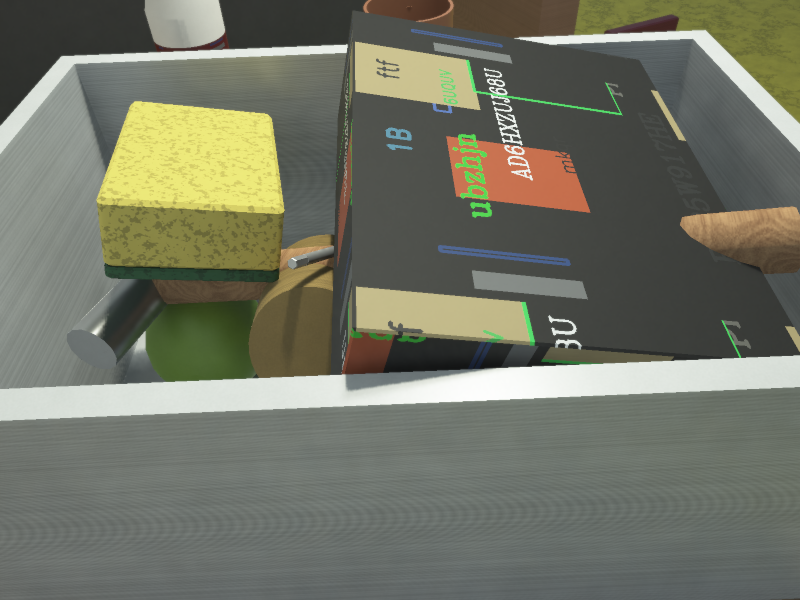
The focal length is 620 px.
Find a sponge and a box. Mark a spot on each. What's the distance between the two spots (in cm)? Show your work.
Sponge: pixel (192, 196), depth: about 26.0 cm
Box: pixel (523, 213), depth: about 22.3 cm
Gap across the image: about 13.3 cm
Depth gap = 26.0 - 22.3 = 3.7 cm
Distance = sqrt(gap across the image^2 + depth gap^2) = sqrt(13.3^2 + 3.7^2) = 13.8 cm
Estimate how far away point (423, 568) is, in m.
0.26
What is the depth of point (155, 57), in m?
0.36
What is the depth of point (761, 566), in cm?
26.8
